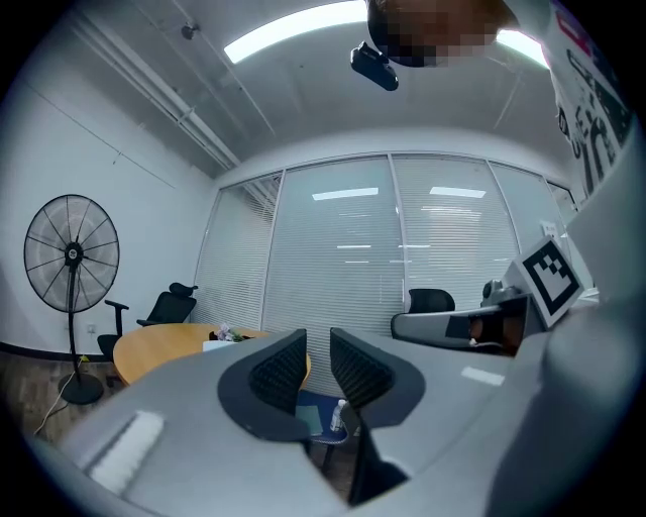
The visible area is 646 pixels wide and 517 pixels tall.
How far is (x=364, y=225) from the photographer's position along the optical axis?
115.9cm

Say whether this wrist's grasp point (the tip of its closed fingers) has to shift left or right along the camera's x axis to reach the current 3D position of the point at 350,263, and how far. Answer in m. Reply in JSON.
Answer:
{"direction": "right", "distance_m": 0.226}

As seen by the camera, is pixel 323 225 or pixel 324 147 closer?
pixel 323 225

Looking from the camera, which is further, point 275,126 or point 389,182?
point 275,126

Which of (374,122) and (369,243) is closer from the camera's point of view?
(369,243)

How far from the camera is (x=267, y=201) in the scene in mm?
1521

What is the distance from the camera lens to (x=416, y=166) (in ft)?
3.827

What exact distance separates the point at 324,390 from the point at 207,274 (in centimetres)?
164.4

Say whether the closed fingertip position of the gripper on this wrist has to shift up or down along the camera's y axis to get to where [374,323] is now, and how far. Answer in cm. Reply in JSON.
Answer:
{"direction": "down", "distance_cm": 41.2}

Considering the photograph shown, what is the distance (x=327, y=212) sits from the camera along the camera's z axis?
1281 mm

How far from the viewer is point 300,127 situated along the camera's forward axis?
1.764 m

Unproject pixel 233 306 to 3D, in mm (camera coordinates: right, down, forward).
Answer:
(-807, 485, 1286)

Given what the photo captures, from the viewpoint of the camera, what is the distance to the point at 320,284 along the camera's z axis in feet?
3.715

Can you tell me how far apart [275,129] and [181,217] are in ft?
6.079

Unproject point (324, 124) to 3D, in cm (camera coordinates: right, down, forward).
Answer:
(7.1, -173.3, 164.9)

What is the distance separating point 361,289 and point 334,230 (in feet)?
1.665

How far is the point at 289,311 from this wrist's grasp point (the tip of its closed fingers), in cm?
112.5

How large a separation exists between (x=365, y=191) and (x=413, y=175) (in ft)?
1.574

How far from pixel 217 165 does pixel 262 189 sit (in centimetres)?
135.4

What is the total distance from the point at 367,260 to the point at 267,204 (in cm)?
114.3

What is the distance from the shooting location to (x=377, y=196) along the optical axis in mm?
1196

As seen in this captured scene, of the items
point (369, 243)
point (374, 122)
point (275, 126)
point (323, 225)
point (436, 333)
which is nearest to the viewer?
point (436, 333)

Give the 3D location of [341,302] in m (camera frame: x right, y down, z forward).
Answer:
(0.160, 0.338, 1.052)

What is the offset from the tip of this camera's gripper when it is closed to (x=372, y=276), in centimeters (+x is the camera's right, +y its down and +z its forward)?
(37.4, 9.6, 93.2)

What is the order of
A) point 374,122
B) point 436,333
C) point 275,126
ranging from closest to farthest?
point 436,333 → point 374,122 → point 275,126

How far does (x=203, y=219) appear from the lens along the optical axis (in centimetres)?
178.2

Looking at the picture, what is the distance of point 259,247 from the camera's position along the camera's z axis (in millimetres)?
1375
